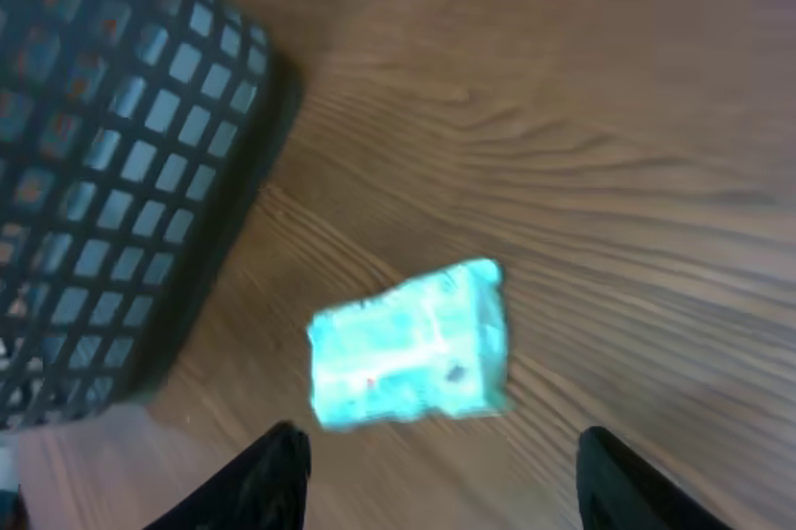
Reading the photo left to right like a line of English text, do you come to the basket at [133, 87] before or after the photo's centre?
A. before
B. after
A.
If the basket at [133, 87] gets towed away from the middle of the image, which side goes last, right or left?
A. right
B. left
A.
